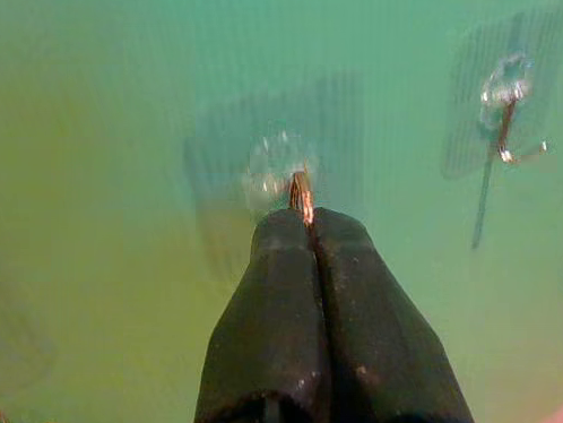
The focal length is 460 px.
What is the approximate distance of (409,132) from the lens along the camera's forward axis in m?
0.15

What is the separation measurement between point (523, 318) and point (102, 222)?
0.25 metres

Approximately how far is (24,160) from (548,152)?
19.8 centimetres

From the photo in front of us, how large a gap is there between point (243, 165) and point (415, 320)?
0.08 m

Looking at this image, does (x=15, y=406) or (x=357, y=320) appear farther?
(x=15, y=406)

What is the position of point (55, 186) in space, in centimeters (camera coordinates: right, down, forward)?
(-5.6, -0.6, 11.1)

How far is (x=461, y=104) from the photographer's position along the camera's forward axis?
159mm

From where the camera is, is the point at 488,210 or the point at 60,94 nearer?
the point at 60,94

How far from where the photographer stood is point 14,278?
4.67 inches

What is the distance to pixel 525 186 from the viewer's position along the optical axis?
0.20m

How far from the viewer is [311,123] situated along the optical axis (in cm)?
13.4

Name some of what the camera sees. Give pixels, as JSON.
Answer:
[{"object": "key ring", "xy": [301, 193]}]

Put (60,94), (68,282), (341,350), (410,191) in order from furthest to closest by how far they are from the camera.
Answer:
(410,191) → (68,282) → (60,94) → (341,350)

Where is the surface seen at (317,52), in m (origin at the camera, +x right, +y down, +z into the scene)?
(0.010, -0.044, 0.124)

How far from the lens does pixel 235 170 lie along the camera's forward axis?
131mm

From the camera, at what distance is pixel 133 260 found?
13.2cm

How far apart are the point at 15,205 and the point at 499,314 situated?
0.24 m

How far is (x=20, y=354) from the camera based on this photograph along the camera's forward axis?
0.430 ft
